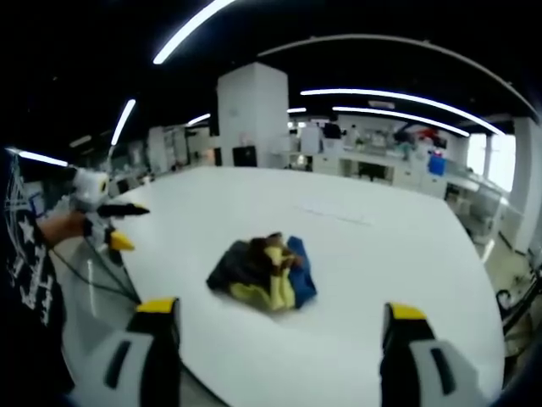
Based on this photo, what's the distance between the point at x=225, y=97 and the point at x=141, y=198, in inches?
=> The distance separating the point at x=225, y=97 and the point at x=141, y=198 is roughly 114.5 in.
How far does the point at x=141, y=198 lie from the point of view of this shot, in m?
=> Measured from the camera, the point at x=141, y=198 is 0.952 m away.
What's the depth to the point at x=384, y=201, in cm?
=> The estimated depth of the point at x=384, y=201 from the camera is 69.4 cm.
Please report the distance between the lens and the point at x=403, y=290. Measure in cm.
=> In this image, the depth of the point at x=403, y=290 is roughly 26.4 cm.
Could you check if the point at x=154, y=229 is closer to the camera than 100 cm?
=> Yep.
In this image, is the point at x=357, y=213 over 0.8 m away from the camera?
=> Nope.
